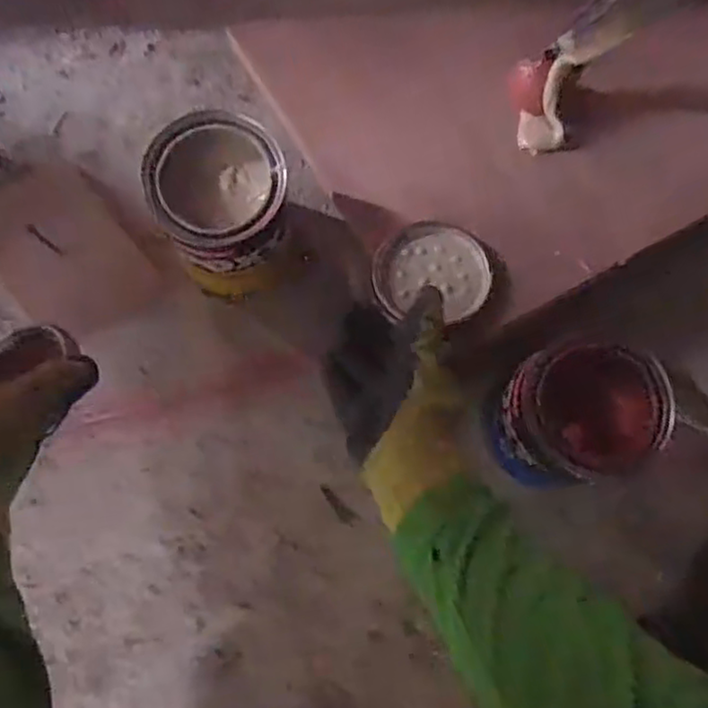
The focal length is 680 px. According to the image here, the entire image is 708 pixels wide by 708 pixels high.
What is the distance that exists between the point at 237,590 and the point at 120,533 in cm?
11.3

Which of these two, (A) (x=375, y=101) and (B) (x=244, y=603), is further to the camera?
(A) (x=375, y=101)

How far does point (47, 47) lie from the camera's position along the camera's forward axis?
2.098 feet

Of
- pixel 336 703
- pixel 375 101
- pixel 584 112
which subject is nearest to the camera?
pixel 336 703

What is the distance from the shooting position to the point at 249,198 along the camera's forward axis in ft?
1.679

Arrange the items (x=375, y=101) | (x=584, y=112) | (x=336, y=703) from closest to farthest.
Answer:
(x=336, y=703) → (x=584, y=112) → (x=375, y=101)

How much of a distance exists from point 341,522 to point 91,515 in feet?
0.698

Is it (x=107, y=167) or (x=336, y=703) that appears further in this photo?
(x=107, y=167)

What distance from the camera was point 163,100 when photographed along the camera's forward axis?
2.115ft

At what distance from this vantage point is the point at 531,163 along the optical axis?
2.027 feet

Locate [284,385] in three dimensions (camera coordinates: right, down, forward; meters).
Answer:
(-0.062, 0.028, 0.606)

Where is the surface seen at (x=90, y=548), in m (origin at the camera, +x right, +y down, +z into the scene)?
(-0.222, 0.164, 0.559)

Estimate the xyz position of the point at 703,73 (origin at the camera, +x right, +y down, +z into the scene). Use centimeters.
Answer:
(27.7, -22.2, 55.4)

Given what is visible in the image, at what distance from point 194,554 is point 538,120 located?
46.5 cm

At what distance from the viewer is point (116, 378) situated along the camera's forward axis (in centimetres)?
59.4

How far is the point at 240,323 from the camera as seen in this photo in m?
0.614

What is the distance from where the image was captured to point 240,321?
61.4 centimetres

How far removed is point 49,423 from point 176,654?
24.4 cm

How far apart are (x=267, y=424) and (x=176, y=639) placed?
0.191m

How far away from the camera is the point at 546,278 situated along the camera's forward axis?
63.9 cm

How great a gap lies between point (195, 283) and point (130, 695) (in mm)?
353

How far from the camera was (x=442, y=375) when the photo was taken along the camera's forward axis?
1.547 feet
